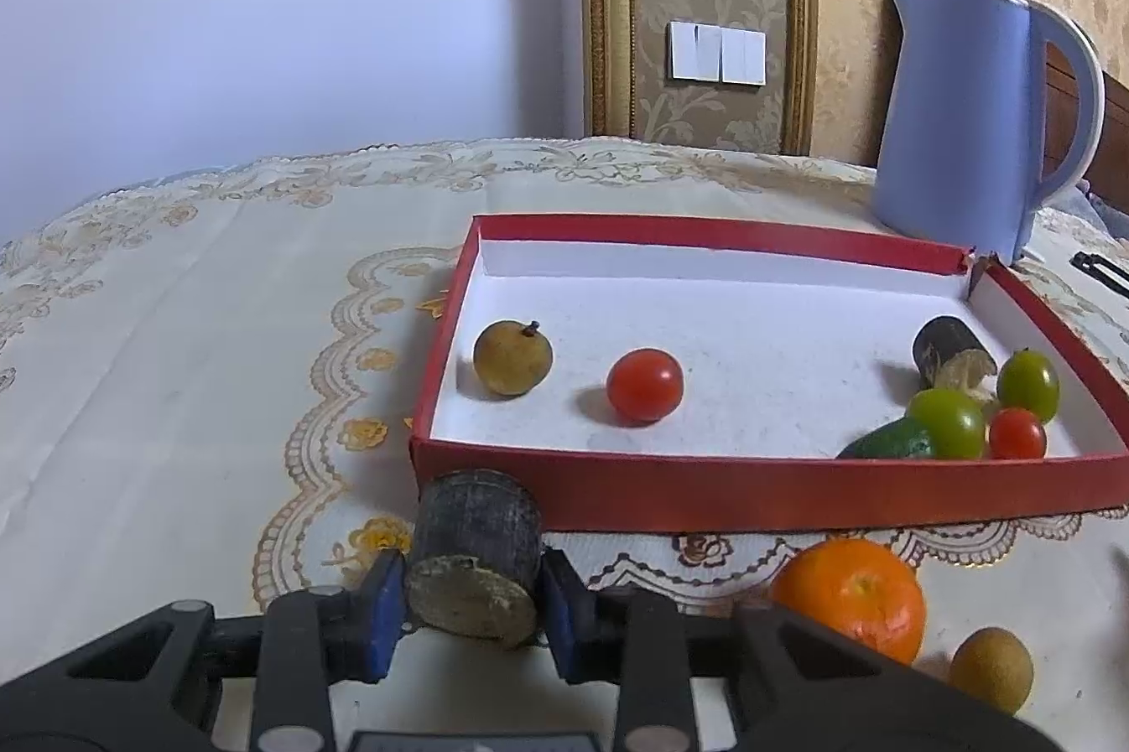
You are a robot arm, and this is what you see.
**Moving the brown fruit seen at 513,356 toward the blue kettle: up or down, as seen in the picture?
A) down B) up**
B

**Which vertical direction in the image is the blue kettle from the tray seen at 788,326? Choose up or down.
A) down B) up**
B

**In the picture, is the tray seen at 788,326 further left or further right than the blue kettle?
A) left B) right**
A

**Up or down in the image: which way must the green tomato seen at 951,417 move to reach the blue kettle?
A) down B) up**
B

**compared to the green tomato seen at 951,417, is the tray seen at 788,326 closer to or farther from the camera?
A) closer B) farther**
B

